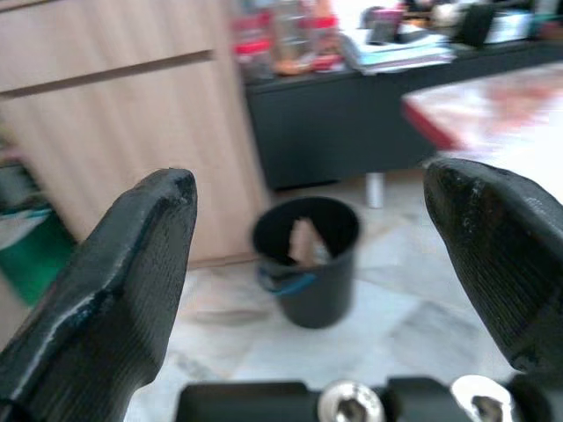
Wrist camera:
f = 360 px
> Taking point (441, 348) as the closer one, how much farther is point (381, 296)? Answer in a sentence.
Along the optical axis, point (381, 296) is offset behind point (441, 348) by 5.9 inches.
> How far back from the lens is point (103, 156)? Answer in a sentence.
Point (103, 156) lies at roughly 36.2 inches from the camera.
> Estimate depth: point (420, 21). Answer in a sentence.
From the viewpoint of this photo, point (420, 21) is 45.0 inches away.
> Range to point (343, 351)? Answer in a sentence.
The camera sees point (343, 351) at a depth of 35.5 inches.
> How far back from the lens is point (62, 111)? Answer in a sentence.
Point (62, 111) sits 33.7 inches from the camera.
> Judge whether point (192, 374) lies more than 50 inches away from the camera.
no
